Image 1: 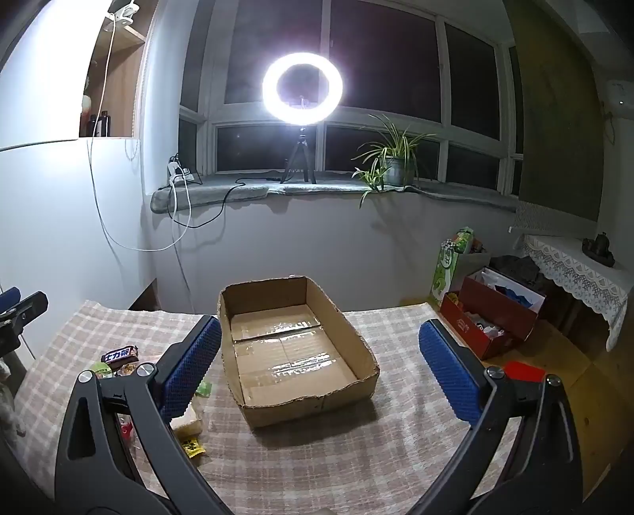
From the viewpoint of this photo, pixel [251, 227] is seventy-six centimetres away.
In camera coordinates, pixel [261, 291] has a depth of forty-three centimetres.
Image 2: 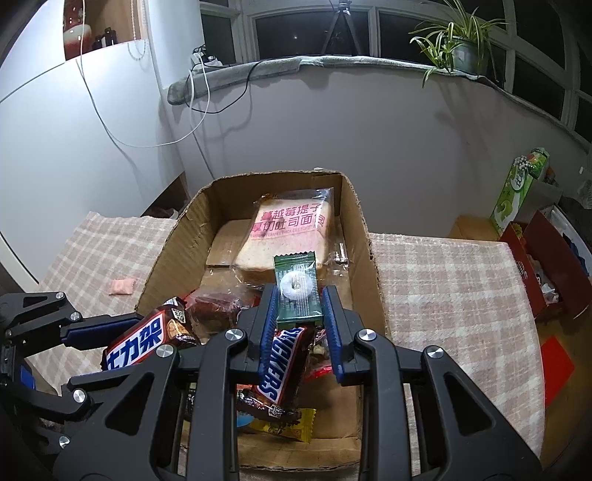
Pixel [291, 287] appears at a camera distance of twelve centimetres.
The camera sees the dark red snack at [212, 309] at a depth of sixteen centimetres.
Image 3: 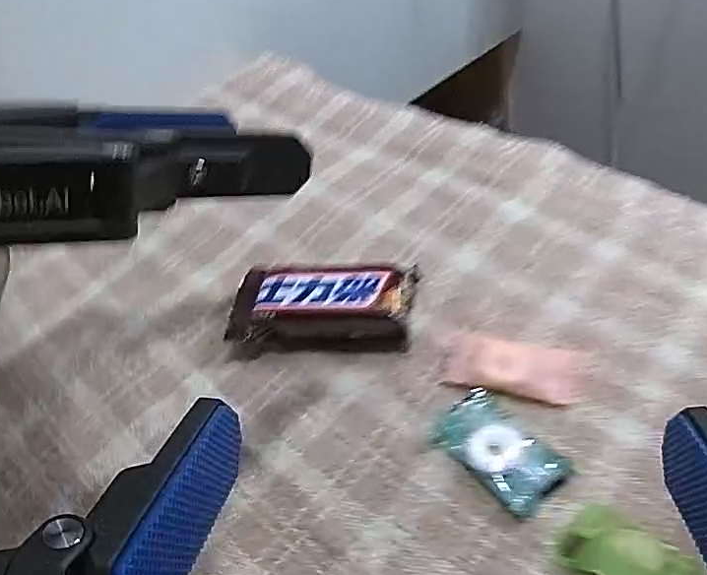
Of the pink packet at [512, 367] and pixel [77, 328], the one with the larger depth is pixel [77, 328].
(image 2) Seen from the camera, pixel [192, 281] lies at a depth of twenty-one centimetres.
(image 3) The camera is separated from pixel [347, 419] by twenty-one centimetres.
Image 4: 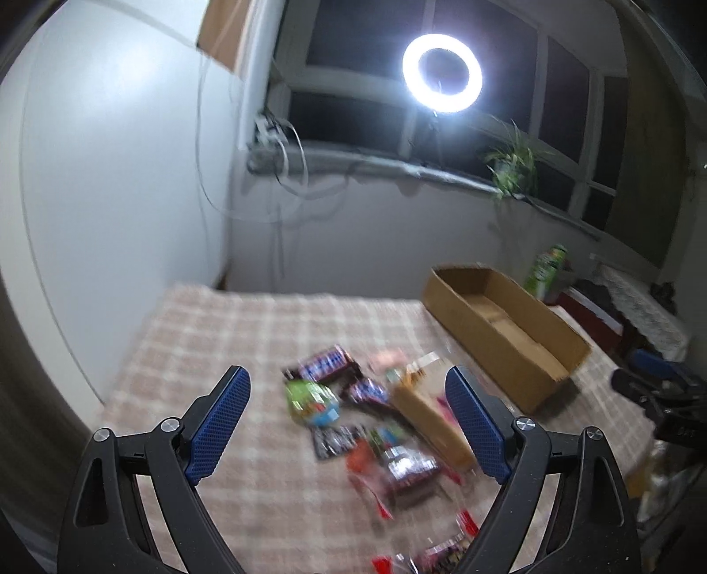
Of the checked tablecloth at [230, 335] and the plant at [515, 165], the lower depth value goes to the checked tablecloth.
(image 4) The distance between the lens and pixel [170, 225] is thirty-four centimetres.
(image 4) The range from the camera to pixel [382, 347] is thirty-three centimetres.
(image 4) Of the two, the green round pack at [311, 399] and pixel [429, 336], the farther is pixel [429, 336].
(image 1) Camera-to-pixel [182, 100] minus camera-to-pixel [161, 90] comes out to thirty-one centimetres.
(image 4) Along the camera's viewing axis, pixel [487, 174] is seventy-seven centimetres out.
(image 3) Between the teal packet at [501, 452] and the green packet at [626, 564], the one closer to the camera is the green packet.
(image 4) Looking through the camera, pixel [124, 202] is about twenty-one centimetres away.
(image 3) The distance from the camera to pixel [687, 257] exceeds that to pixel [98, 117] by six centimetres.
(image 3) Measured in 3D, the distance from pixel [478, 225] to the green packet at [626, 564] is sixteen centimetres.
